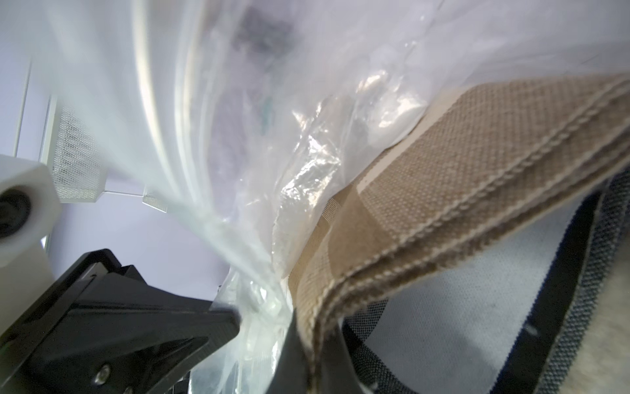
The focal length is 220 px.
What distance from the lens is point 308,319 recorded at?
76 millimetres

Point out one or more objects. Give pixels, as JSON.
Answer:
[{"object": "scarf", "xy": [477, 153]}]

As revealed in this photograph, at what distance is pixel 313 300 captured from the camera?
0.081m

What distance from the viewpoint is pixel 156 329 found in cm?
11.4

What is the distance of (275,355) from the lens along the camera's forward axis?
0.544 ft

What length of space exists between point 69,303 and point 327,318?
14.1 cm

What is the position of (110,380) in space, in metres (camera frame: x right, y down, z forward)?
(-0.110, 0.096, 0.121)

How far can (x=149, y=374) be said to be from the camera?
0.433ft

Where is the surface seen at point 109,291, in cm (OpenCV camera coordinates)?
(-11.4, 5.1, 12.4)

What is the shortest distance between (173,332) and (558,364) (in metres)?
0.168

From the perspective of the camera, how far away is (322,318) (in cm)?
7.3

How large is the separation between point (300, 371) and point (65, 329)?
123 mm

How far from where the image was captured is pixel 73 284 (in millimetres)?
129

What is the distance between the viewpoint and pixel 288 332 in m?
0.079

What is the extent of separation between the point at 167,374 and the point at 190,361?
14mm
